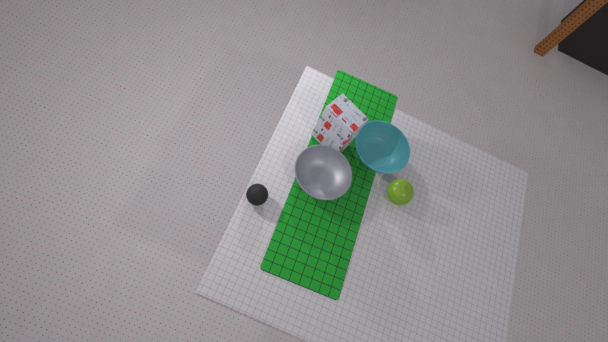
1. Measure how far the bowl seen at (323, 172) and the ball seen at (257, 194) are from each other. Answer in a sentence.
The 3D distance between the bowl seen at (323, 172) and the ball seen at (257, 194) comes to 0.219 metres.
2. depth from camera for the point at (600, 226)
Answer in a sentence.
In this image, the depth of the point at (600, 226) is roughly 2.265 metres.
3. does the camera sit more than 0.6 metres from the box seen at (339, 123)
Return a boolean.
True
